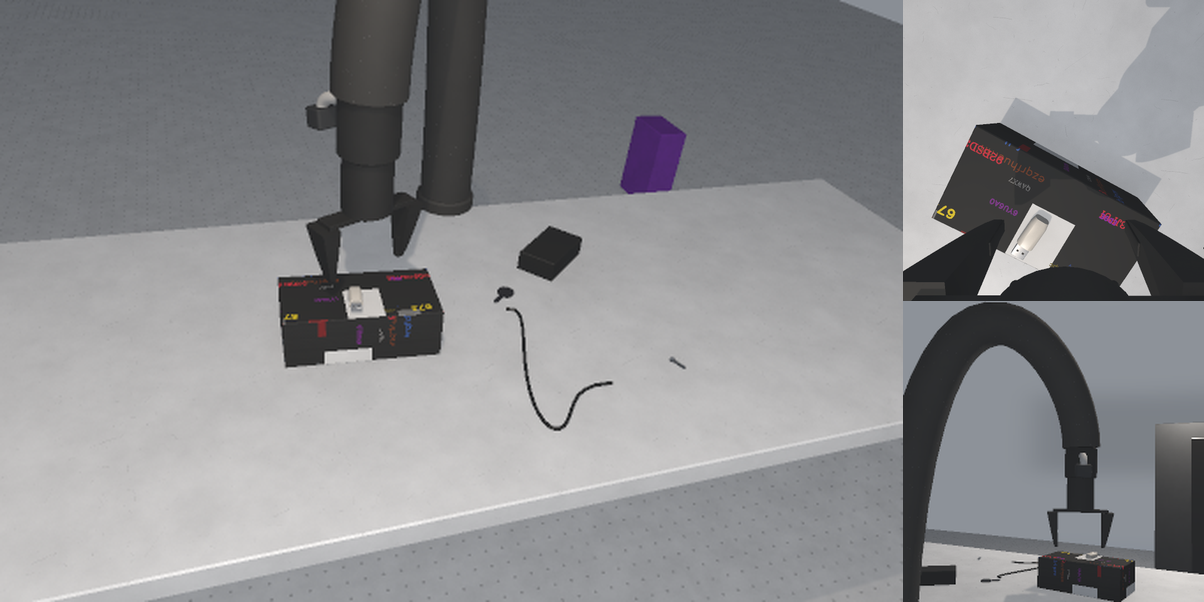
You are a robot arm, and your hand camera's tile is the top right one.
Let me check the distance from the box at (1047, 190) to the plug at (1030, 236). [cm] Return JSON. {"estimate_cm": 4.0}
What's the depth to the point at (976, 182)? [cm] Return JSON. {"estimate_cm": 17.5}
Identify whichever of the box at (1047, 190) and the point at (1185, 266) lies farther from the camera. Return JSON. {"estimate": "box at (1047, 190)"}
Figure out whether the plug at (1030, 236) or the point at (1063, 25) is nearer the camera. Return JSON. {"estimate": "plug at (1030, 236)"}
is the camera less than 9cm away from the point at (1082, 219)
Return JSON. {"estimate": false}
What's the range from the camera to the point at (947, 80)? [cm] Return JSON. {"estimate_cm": 22.4}
